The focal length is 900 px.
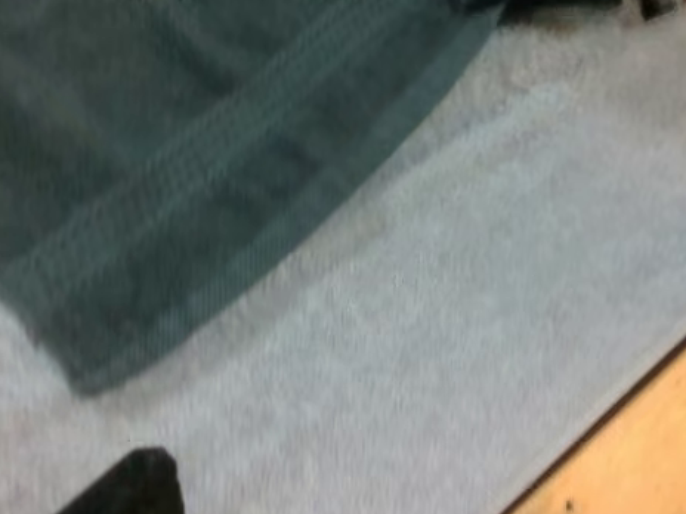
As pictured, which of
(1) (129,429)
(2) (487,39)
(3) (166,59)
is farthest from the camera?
(2) (487,39)

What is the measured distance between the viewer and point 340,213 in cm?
39.9

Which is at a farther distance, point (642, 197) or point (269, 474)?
point (642, 197)

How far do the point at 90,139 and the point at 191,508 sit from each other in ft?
0.50

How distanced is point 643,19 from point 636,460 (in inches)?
9.29

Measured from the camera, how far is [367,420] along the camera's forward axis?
38.2cm

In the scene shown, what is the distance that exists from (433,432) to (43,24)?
0.23 meters

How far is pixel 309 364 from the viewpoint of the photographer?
1.246ft

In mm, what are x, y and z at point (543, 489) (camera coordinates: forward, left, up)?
(402, -90, -105)

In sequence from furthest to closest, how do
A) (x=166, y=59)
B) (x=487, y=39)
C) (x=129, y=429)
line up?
(x=487, y=39)
(x=166, y=59)
(x=129, y=429)

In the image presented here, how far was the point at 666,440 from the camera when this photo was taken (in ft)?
1.40

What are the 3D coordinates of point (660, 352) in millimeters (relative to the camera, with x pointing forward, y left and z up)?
(438, -157, -47)

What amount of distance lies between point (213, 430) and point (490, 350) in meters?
0.13

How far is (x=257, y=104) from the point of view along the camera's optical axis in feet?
1.31

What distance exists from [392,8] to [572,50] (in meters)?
0.10

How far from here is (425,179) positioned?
1.368 ft

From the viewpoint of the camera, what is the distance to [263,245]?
1.262 feet

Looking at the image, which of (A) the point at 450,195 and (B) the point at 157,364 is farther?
(A) the point at 450,195

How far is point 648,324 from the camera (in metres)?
0.44

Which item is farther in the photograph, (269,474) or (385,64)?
(385,64)

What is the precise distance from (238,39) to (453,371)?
0.577 feet

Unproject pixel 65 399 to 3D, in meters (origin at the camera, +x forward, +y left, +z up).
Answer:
(0.347, 0.103, -0.053)

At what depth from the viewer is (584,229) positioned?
0.44 meters
